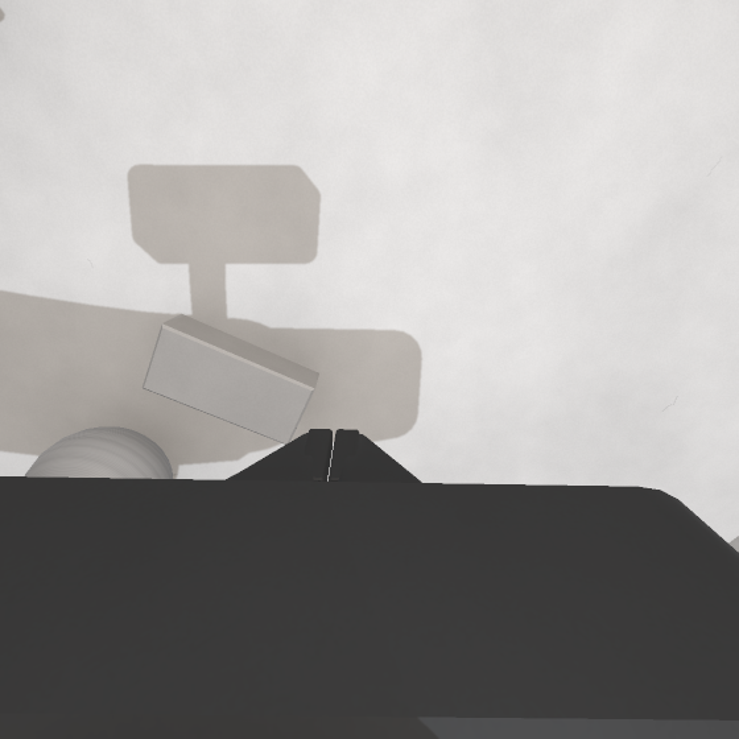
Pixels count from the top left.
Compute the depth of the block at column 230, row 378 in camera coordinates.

The camera is 16.9 centimeters from the block at column 230, row 378.

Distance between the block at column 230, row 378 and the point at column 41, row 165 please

I'd say 11.0 centimeters.

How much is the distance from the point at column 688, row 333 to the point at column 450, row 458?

I'd say 12.6 centimeters.

